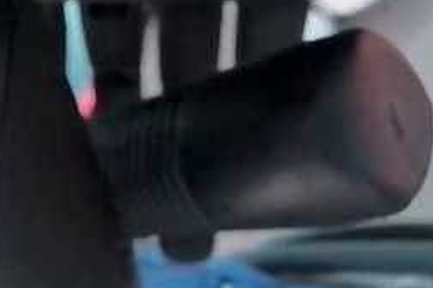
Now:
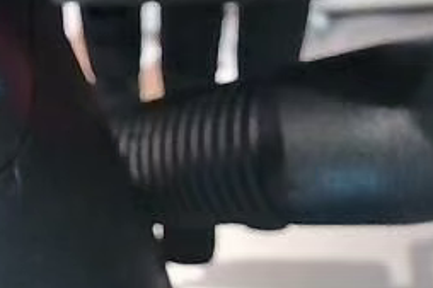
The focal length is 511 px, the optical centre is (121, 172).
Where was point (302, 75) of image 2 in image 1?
[235, 97]
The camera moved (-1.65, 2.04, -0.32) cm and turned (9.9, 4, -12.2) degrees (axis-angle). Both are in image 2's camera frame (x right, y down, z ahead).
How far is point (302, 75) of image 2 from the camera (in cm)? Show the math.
Match in image 1: (235, 97)
Lens distortion: small
Without the rotation = (235, 97) rotated by (-9.9, -4, 12.2) degrees = (201, 207)
Disparity in y = 207 - 75 = 132 px
Pixels from centre = 207 - 172 = 35 px
Depth = (focal length * move down - pixels from centre * move ahead) / disparity = (511 * 2.04 - 35 * (-0.32)) / 132 = (1042.44 - (-11.2)) / 132 = 1053.64 / 132 = 8.0 cm
